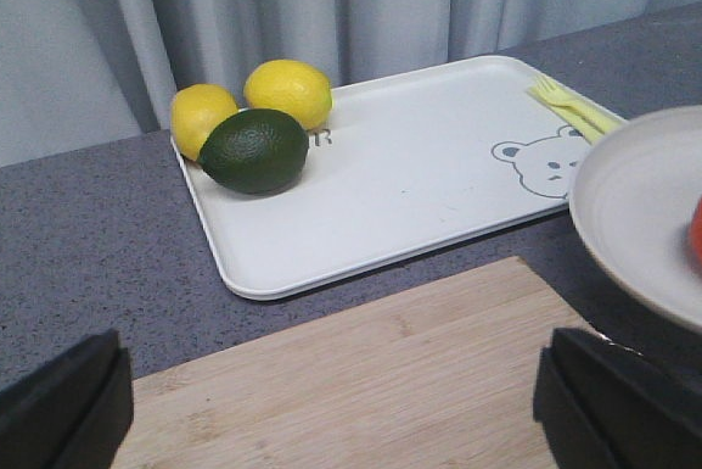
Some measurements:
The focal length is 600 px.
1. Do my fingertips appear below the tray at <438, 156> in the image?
yes
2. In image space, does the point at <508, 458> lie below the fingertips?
yes
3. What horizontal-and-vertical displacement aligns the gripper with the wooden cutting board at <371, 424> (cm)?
right: 2.2 centimeters and down: 12.2 centimeters
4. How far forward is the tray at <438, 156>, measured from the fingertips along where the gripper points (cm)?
40.8 centimeters
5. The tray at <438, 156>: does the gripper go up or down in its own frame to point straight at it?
down
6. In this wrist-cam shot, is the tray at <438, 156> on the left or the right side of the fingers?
right
